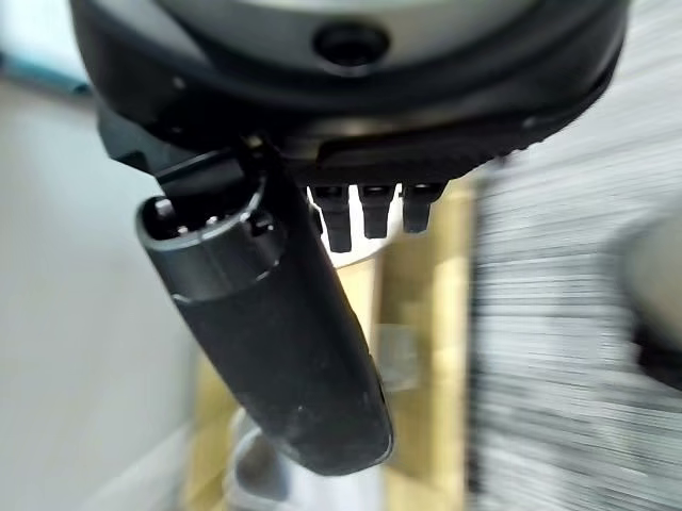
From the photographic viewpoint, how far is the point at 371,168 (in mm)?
70

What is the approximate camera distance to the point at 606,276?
36.8 cm

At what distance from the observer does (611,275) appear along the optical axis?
366mm

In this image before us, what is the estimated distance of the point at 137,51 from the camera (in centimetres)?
4.1

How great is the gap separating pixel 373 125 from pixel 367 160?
0.011 m

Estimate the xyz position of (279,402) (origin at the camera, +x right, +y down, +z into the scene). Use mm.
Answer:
(-14, 34, 78)

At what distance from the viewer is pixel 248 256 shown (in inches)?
2.33

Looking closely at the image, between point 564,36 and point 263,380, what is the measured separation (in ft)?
0.264

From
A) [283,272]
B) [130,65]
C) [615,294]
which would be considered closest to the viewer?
[130,65]

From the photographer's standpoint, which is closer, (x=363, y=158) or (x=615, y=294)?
(x=363, y=158)

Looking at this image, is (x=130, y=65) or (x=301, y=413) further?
(x=301, y=413)

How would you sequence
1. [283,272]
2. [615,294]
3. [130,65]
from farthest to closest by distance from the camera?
1. [615,294]
2. [283,272]
3. [130,65]

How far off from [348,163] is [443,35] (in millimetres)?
29

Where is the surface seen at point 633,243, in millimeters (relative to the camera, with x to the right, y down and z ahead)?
(327, -24, 353)

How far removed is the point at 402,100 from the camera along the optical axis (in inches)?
2.01

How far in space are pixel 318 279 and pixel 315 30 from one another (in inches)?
1.82

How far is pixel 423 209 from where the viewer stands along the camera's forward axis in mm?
121

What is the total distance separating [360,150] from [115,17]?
4.0 centimetres

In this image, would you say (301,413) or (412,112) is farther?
(301,413)

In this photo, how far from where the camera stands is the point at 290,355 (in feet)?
0.240

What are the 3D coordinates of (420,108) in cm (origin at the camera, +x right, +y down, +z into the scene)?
(1.3, -2.6, 5.3)

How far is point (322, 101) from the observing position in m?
0.050
